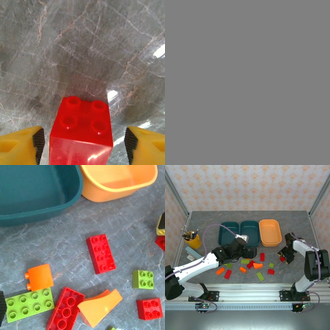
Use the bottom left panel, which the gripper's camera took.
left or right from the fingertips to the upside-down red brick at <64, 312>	left
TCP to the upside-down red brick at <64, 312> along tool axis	105 mm
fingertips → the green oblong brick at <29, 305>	181 mm
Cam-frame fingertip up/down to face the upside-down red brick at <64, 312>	down
